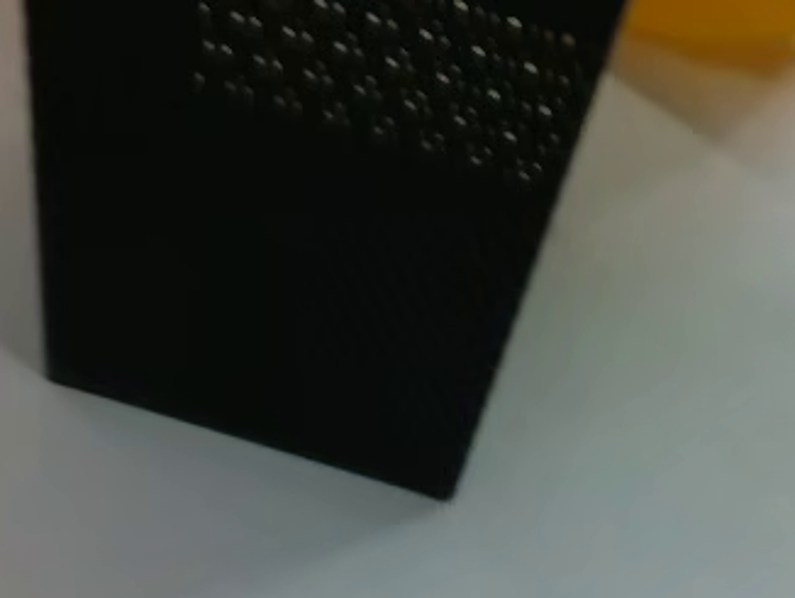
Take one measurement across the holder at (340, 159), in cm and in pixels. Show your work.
Physical span: about 7.5 cm
Opposite edges: (32, 122), (584, 122)
Apparent span = 584 - 32 = 552 px
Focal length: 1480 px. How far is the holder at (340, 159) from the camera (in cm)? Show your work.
Depth = focal length * physical span / apparent span = 1480 * 7.5 / 552 = 20.1 cm
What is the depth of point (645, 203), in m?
0.305
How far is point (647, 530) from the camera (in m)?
0.256
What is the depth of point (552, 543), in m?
0.252
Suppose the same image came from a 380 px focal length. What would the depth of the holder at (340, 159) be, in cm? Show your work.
Depth = focal length * physical span / apparent span = 380 * 7.5 / 552 = 5.2 cm
